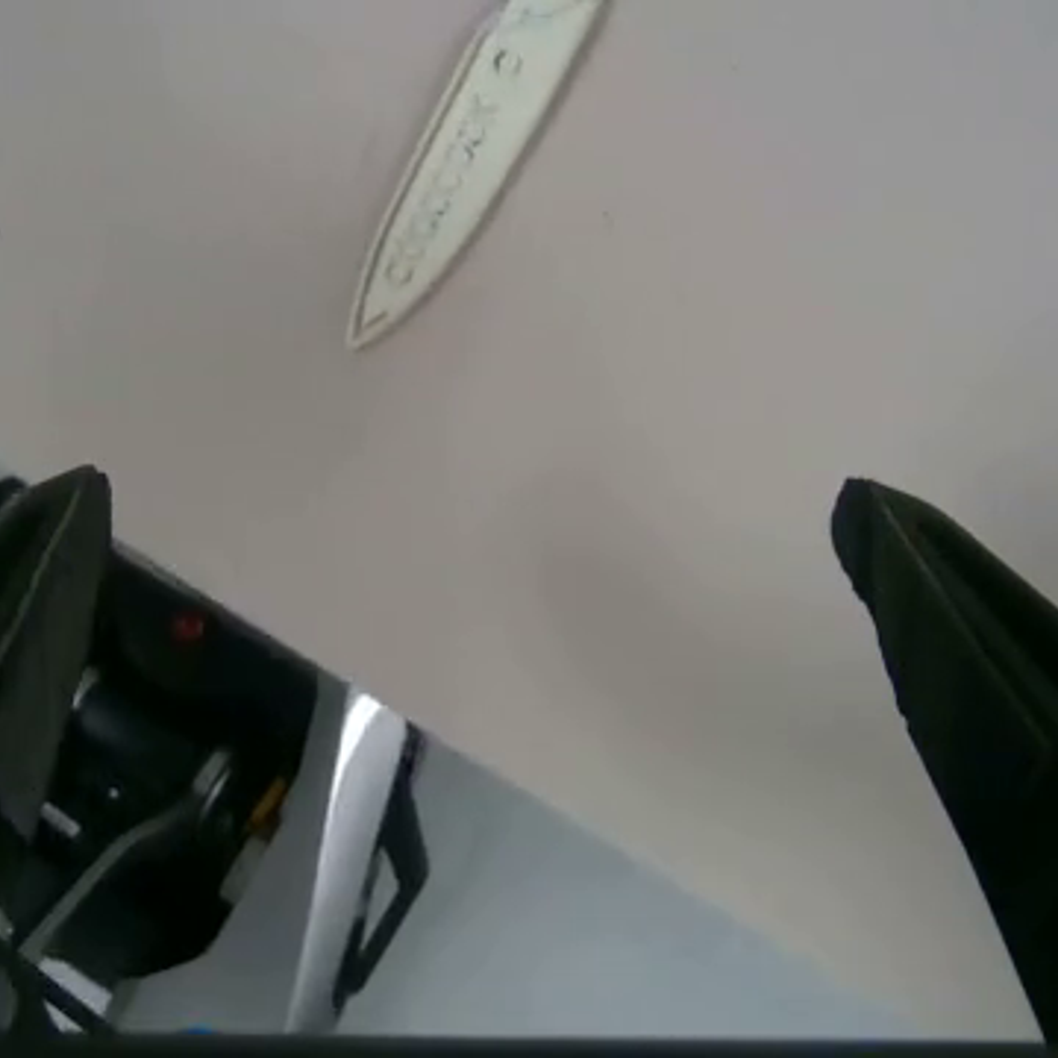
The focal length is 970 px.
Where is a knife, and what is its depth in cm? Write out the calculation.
Location: (471, 148)
Opposite edges: (417, 143), (503, 188)
Apparent size = sqrt((503 - 417)^2 + (188 - 143)^2) = 97 px
Actual size: about 2.9 cm
Depth = focal length * actual size / apparent size = 970 * 2.9 / 97 = 29.0 cm
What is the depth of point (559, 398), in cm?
27.5
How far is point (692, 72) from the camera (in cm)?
27.4
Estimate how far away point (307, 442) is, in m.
0.283
